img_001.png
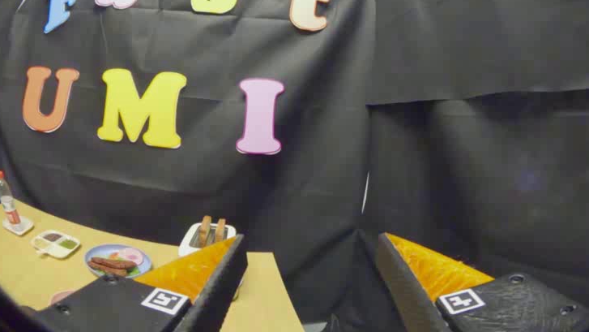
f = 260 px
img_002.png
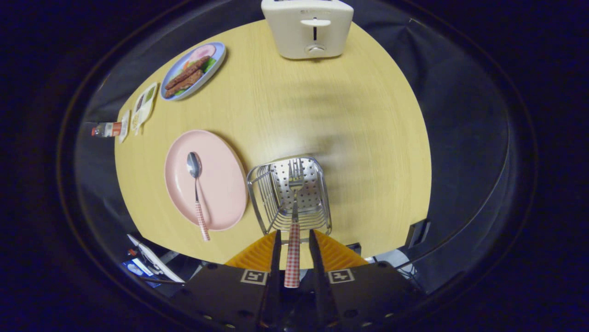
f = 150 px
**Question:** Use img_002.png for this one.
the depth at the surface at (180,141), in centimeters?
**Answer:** The depth is 21.3 cm.

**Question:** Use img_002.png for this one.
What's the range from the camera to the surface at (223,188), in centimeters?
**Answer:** 24.0 cm or so.

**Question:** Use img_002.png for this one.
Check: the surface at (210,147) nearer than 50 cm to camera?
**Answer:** yes

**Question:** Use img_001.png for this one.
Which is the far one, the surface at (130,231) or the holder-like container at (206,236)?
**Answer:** The surface at (130,231), by depth.

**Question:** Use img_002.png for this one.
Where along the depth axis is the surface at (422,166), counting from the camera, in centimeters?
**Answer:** The camera is 22.9 cm from the surface at (422,166).

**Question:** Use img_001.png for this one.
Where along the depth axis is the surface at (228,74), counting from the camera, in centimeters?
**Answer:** It's 91.3 cm away.

